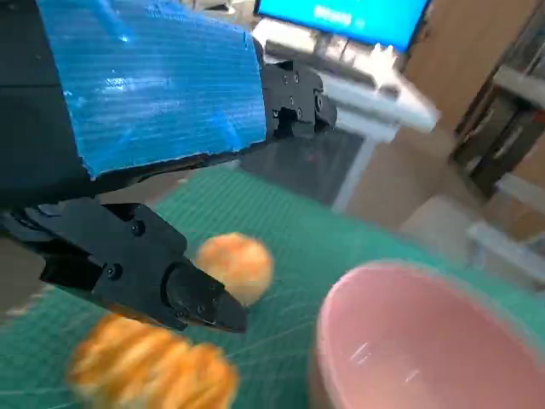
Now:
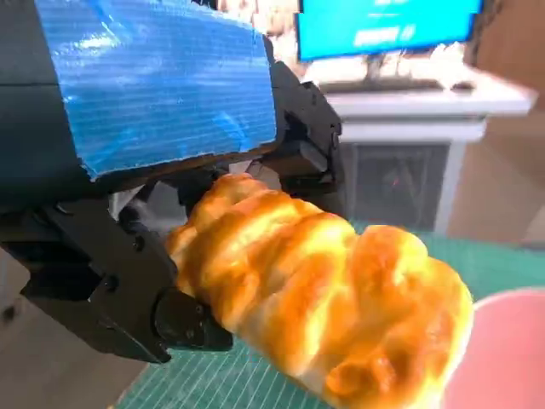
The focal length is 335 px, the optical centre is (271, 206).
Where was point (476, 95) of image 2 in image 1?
[397, 101]
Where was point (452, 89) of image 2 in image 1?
[380, 88]
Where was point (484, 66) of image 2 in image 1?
[409, 76]
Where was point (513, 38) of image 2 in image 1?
[437, 60]
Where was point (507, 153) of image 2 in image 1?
[405, 159]
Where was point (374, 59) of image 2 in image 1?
[323, 37]
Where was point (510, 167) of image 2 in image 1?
[403, 171]
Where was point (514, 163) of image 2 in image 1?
[407, 168]
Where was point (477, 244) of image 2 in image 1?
[365, 224]
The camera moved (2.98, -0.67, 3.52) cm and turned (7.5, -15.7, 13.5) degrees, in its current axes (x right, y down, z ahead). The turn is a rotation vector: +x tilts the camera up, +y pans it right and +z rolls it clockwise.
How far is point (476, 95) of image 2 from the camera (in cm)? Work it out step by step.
Same point in image 1: (397, 101)
Lens distortion: small
With the camera's turn undone = (397, 101) rotated by (-7.5, 15.7, -13.5) degrees = (480, 96)
Shift in x = 480 − 476 = 4 px, too small to triangulate
Depth by eye ≈ 100.3 cm
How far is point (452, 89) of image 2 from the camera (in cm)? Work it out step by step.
Same point in image 1: (380, 88)
Lens distortion: small
With the camera's turn undone = (380, 88) rotated by (-7.5, 15.7, -13.5) degrees = (456, 89)
Shift in x = 456 − 452 = 4 px, too small to triangulate
Depth by eye ≈ 108.0 cm
